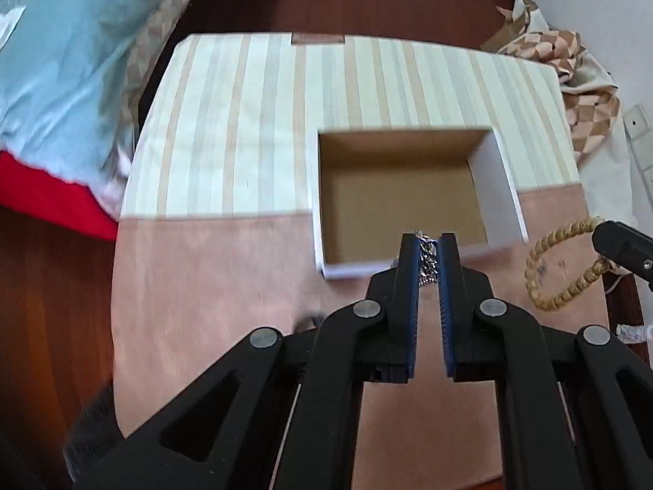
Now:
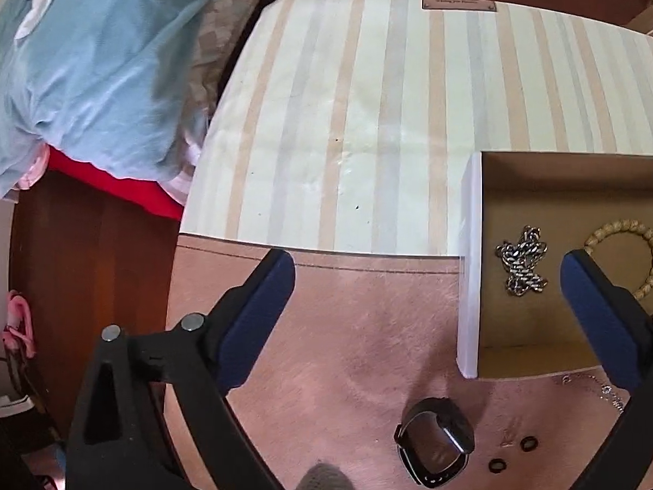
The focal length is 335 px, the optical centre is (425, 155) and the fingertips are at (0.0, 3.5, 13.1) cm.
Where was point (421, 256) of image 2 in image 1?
[291, 212]
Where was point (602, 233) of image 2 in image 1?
[422, 190]
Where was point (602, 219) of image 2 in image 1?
[425, 181]
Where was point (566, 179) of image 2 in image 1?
[385, 151]
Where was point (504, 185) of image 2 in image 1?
[342, 159]
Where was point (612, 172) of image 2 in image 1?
[416, 144]
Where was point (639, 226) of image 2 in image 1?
[453, 185]
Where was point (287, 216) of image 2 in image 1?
[200, 194]
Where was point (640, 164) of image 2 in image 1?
[435, 136]
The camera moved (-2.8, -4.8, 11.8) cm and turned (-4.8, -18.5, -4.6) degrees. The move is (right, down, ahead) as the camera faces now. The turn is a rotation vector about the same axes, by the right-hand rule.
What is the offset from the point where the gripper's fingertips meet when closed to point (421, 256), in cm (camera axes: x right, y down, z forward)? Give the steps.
Same point in image 1: (291, 212)
Lens distortion: small
With the camera's turn undone = (291, 212) rotated by (4.8, 18.5, 4.6) degrees = (404, 174)
Shift in y = 174 − 256 = -82 px
Pixels from centre = 174 − 155 = 19 px
Depth = (focal length × move down − pixels from centre × move ahead) ÷ shift = (335 × (-4.8) − 19 × 11.8) ÷ (-82) = (-1608 − 224.2) ÷ (-82) = -1832.2 ÷ (-82) = 22.3 cm
Right of the camera ≈ -0.3 cm
Down from the camera ≈ 7.0 cm
Offset = (right, down, depth) − fingertips = (-0.3, 7.0, 22.3) − (0.0, 3.5, 13.1) = (-0.3, 3.5, 9.2) cm
Is that point where the fingertips would close? no
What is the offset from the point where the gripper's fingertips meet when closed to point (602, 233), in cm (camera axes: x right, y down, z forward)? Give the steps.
Same point in image 1: (422, 190)
Lens distortion: too large to triangulate
Estimated depth ≈ 22.2 cm
Right of the camera ≈ 13.3 cm
Down from the camera ≈ 5.9 cm
Offset = (right, down, depth) − fingertips = (13.3, 5.9, 22.2) − (0.0, 3.5, 13.1) = (13.3, 2.4, 9.1) cm
Is that point where the fingertips would close? no
